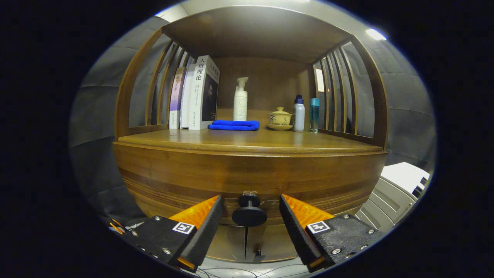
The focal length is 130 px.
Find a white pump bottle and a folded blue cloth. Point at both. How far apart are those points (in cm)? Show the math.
White pump bottle: pixel (240, 99), depth ≈ 37.2 cm
Folded blue cloth: pixel (234, 124), depth ≈ 35.3 cm
Difference across the image ≈ 9.7 cm
Depth difference = 37.2 − 35.3 = 1.9 cm
Total distance = √(difference across the image² + depth difference²) = √(9.7² + 1.9²) = 9.9 cm
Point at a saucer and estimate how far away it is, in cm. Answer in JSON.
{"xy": [280, 127], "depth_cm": 38.0}
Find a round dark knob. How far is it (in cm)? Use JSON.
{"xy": [249, 211], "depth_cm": 11.1}
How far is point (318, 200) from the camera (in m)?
0.15
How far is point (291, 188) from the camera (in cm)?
14.5
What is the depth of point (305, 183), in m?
0.14
